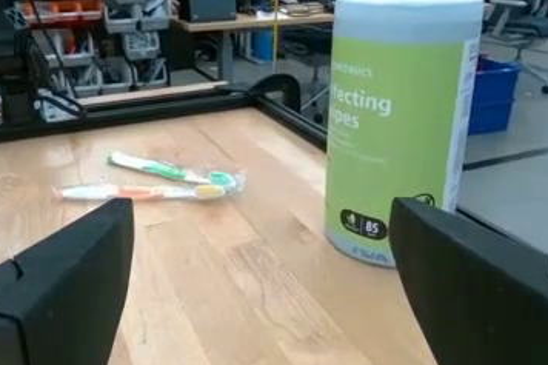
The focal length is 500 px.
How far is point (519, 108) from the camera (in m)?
3.36
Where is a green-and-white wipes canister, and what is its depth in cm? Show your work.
Pixel: (407, 30)
Endpoints: (327, 120), (466, 131)
Size in the image = sqrt((466 - 327)**2 + (131 - 120)**2) = 139 px
Real size ~ 10.2 cm
Depth = focal length * real size / size in the image = 500 * 10.2 / 139 = 36.7 cm
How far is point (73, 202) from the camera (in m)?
0.54
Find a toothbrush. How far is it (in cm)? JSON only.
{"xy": [177, 196], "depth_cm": 54.0}
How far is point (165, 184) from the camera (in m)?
0.57
